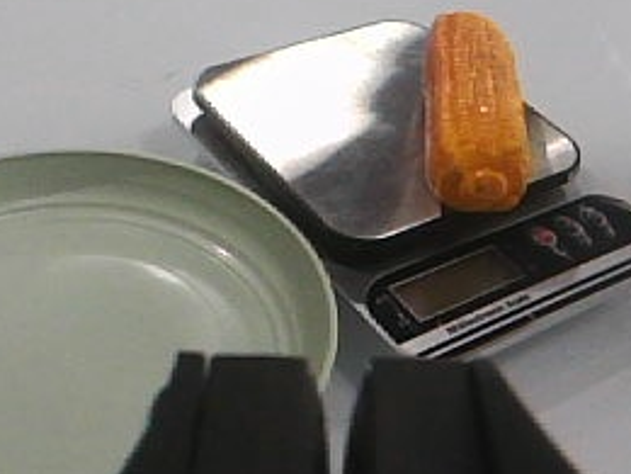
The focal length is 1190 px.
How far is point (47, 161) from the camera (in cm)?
50.4
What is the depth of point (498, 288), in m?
0.47
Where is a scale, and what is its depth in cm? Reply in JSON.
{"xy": [314, 120], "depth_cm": 52.9}
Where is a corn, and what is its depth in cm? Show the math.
Pixel: (474, 108)
Endpoints: (425, 111), (523, 111)
Size in the image = 523 − 425 = 98 px
Physical size ≈ 3.9 cm
Depth = focal length × physical size / size in the image = 1190 × 3.9 / 98 = 47.4 cm
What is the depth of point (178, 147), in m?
0.57
